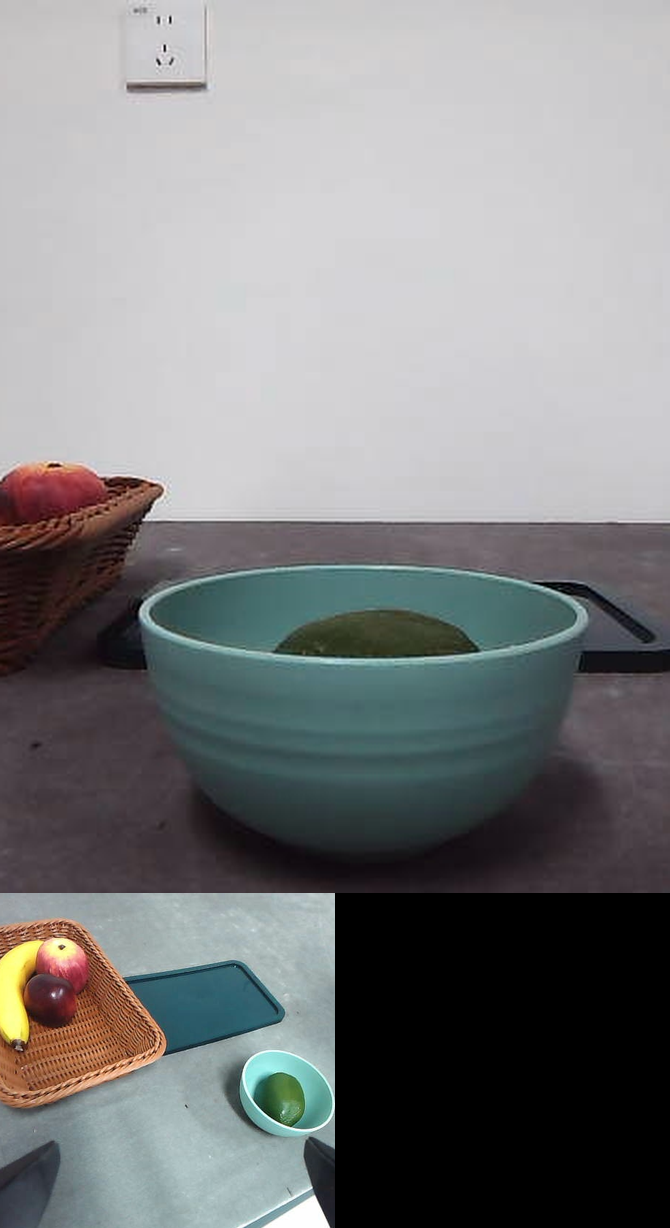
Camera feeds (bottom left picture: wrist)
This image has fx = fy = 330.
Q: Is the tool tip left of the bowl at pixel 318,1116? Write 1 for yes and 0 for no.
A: 1
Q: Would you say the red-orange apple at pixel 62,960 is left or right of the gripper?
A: Should be left.
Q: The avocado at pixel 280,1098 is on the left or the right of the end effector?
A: I'm going with right.
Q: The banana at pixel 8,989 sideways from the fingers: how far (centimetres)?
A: 21.6 centimetres left, more or less.
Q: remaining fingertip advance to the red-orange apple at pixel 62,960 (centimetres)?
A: Approx. 34.7 centimetres.
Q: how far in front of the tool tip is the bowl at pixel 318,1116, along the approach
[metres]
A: 0.265 metres ahead.
